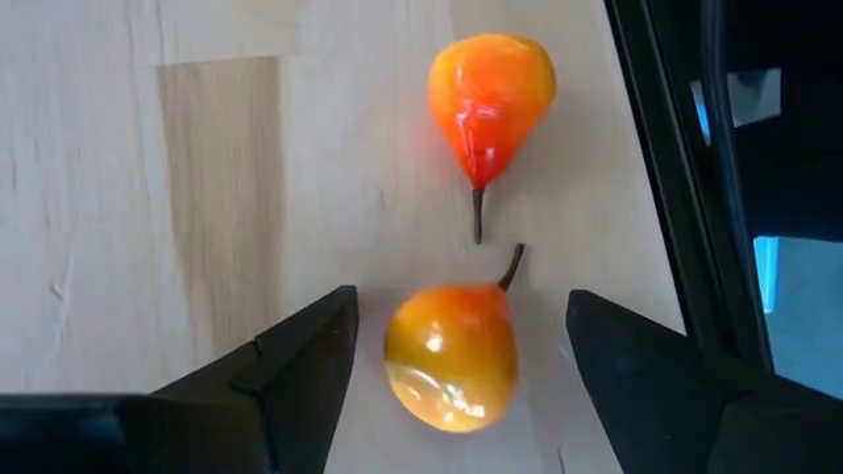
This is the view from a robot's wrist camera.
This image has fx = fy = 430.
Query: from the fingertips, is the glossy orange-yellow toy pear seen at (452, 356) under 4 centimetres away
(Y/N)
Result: Y.
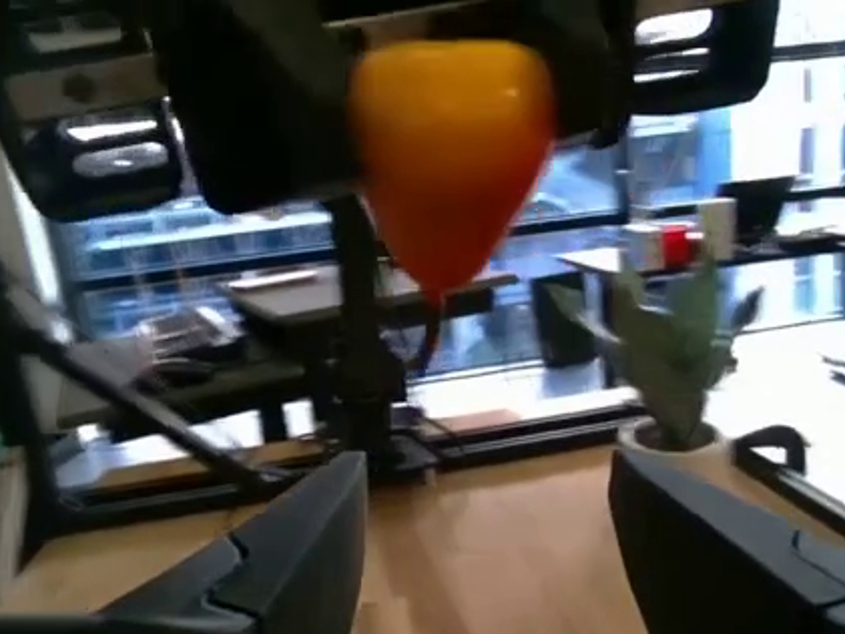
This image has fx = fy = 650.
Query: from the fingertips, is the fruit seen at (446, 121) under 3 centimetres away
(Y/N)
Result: N.
